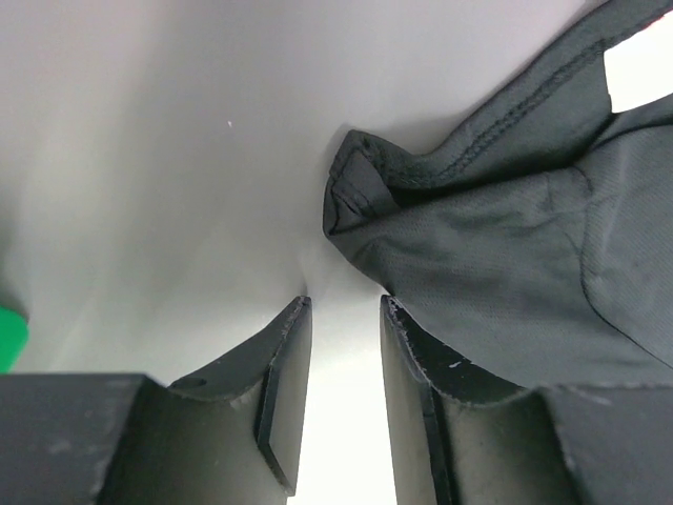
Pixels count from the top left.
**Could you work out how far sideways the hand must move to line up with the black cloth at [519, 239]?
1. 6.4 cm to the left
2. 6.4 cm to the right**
2

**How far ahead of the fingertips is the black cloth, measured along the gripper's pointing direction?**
2.0 cm

